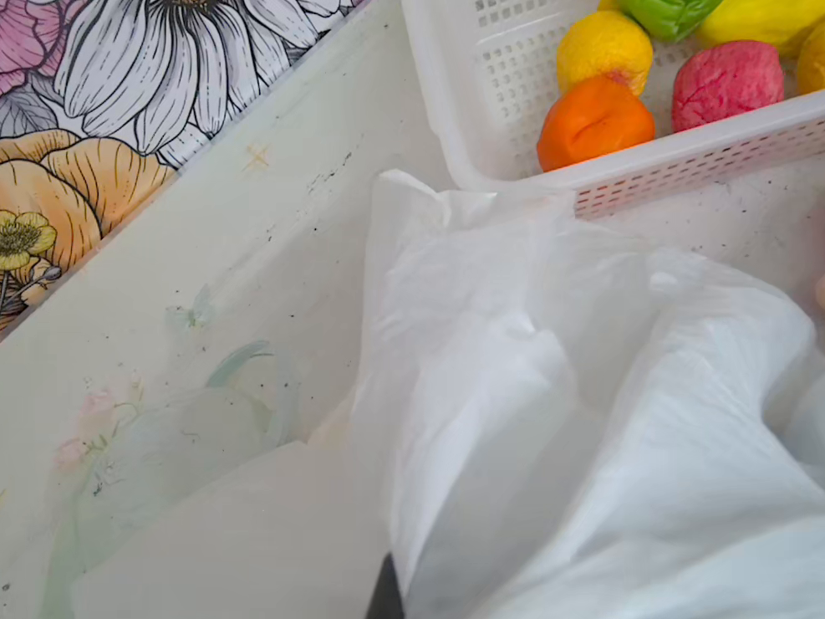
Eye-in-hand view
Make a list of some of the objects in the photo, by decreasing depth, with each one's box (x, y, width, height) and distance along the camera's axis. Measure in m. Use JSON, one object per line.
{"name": "yellow toy fruit", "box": [557, 11, 97, 84], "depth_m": 0.383}
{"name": "orange toy fruit", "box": [537, 76, 118, 95], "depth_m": 0.356}
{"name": "pink toy fruit", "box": [672, 41, 112, 91], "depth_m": 0.346}

